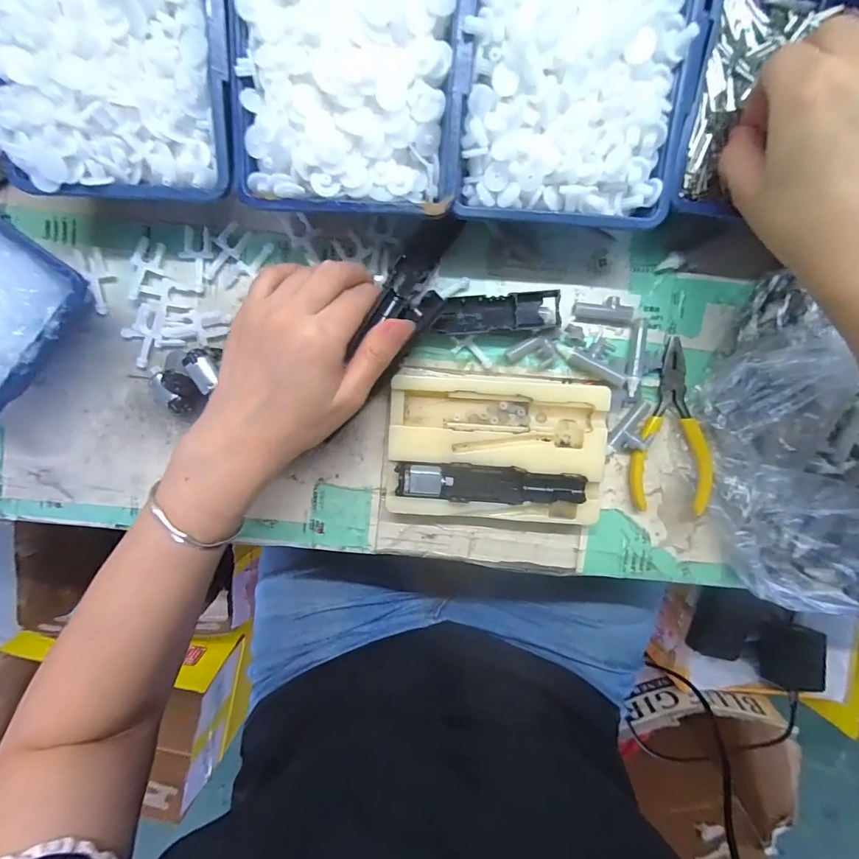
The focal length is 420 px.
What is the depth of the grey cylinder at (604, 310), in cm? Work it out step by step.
Opposite edges: (572, 311), (634, 311)
True size across the line of sight ≈ 4.1 cm
Apparent size = 634 - 572 = 62 px
Distance from the camera = focal length × true size / apparent size = 420 × 4.1 / 62 = 27.8 cm
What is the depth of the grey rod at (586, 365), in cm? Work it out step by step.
Opposite edges: (555, 349), (625, 386)
True size across the line of sight ≈ 5.1 cm
Apparent size = √((625 - 555)² + (386 - 349)²) = 79 px
Distance from the camera = focal length × true size / apparent size = 420 × 5.1 / 79 = 27.1 cm
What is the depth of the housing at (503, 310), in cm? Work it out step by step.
Opposite edges: (433, 323), (559, 314)
True size across the line of sight ≈ 8.1 cm
Apparent size = √((559 - 433)² + (323 - 314)²) = 126 px
Distance from the camera = focal length × true size / apparent size = 420 × 8.1 / 126 = 27.0 cm
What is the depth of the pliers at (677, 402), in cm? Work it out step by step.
Opposite edges: (673, 336), (700, 515)
True size across the line of sight ≈ 11.9 cm
Apparent size = √((700 - 673)² + (515 - 336)²) = 181 px
Distance from the camera = focal length × true size / apparent size = 420 × 11.9 / 181 = 27.6 cm
